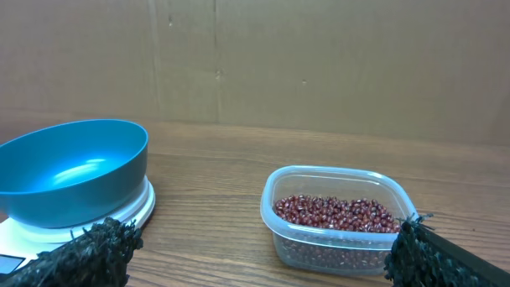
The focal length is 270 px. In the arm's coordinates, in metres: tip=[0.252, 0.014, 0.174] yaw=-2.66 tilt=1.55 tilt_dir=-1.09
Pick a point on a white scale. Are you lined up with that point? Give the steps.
White scale: pixel (27, 240)
Where the gripper would land, going straight down: below the picture
Error right in the picture ≈ -0.246 m
Error up in the picture ≈ 0.135 m
Picture right, in the arm's axes = (cos(yaw), sin(yaw)) = (cos(-2.66), sin(-2.66)) = (-0.886, -0.463)
Picture up, in the arm's axes = (-sin(yaw), cos(yaw)) = (0.463, -0.886)
Move = error right × picture right + error up × picture up = -0.246 × (-0.886, -0.463) + 0.135 × (0.463, -0.886) = (0.280, -0.006) m
New position = tip + move = (0.252, 0.014) + (0.280, -0.006) = (0.532, 0.008) m
Distance to move = √(0.280² + (-0.006)²) = 0.280 m
Lined up (within 0.02 m)? 0.280 ≥ 0.02, so no
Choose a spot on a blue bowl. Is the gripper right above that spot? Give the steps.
Blue bowl: pixel (73, 165)
Where the gripper would land, going straight down: below the picture
Error right in the picture ≈ -0.265 m
Error up in the picture ≈ 0.248 m
Picture right, in the arm's axes = (cos(yaw), sin(yaw)) = (cos(-2.66), sin(-2.66)) = (-0.886, -0.463)
Picture up, in the arm's axes = (-sin(yaw), cos(yaw)) = (0.463, -0.886)
Move = error right × picture right + error up × picture up = -0.265 × (-0.886, -0.463) + 0.248 × (0.463, -0.886) = (0.350, -0.097) m
New position = tip + move = (0.252, 0.014) + (0.350, -0.097) = (0.602, -0.083) m
Distance to move = √(0.350² + (-0.097)²) = 0.363 m
Lined up (within 0.02 m)? 0.363 ≥ 0.02, so no
